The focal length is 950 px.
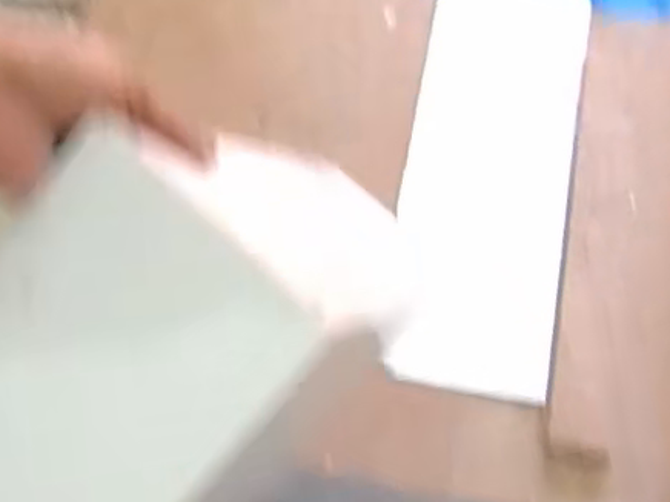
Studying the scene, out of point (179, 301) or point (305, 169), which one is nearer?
point (179, 301)

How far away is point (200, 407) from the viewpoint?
0.416 metres

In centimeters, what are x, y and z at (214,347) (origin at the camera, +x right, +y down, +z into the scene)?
(-5.1, 4.1, 40.4)

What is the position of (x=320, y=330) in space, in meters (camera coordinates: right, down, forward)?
(-0.006, 0.034, 0.398)

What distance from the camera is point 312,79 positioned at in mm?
1110

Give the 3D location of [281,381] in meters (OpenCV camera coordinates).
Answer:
(-0.023, 0.056, 0.406)

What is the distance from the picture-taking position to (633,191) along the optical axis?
1018 mm

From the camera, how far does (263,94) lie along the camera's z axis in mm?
1112

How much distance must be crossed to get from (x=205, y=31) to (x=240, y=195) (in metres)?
0.614

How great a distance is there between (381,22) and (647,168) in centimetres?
34.1

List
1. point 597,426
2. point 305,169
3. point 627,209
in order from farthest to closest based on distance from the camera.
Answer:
point 627,209, point 597,426, point 305,169

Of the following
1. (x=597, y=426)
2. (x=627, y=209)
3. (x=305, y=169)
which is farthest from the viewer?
(x=627, y=209)

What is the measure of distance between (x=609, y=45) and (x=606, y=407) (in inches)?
15.70

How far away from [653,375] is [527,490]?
179 mm

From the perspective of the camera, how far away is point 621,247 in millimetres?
999

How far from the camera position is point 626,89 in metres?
1.039

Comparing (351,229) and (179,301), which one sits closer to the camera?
(179,301)

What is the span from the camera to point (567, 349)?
3.102 feet

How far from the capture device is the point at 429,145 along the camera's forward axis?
3.435 ft

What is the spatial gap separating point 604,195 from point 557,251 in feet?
0.276

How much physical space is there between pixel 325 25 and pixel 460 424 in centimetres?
49.6

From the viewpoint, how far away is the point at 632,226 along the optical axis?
3.301 ft

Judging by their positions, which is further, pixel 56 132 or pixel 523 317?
pixel 523 317
